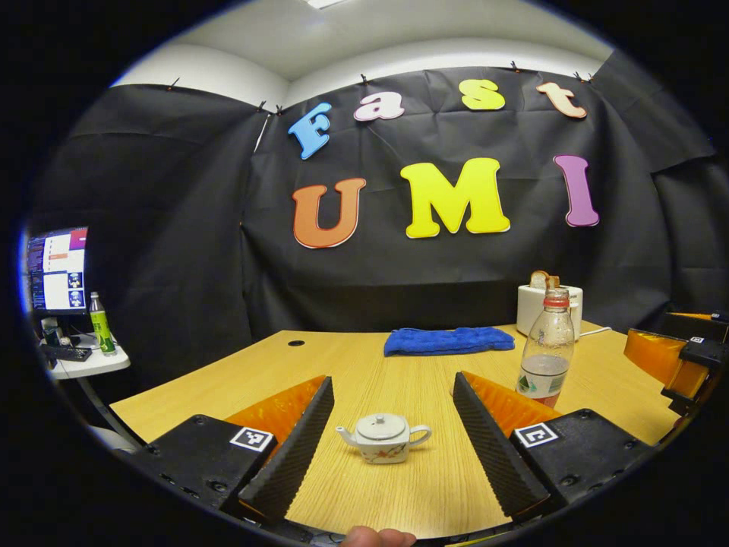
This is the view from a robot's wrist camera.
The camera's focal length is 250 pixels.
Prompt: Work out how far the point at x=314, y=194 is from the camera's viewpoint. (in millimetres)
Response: Close to 905 mm.

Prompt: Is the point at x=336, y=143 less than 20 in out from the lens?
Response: nope

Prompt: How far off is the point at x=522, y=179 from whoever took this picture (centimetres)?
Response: About 60.5 cm.

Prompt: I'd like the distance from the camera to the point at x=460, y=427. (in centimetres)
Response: The point at x=460, y=427 sits about 24.2 cm away.

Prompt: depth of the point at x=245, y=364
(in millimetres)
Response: Around 515 mm.

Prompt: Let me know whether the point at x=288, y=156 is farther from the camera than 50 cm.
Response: yep

